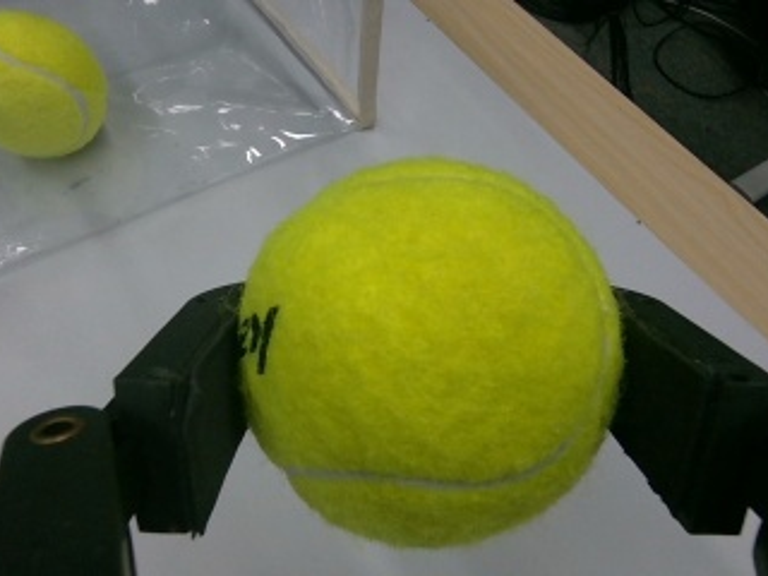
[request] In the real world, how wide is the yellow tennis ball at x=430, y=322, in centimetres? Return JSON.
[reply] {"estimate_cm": 6}
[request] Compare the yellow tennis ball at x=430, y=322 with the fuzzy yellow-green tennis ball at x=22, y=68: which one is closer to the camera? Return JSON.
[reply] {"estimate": "yellow tennis ball"}
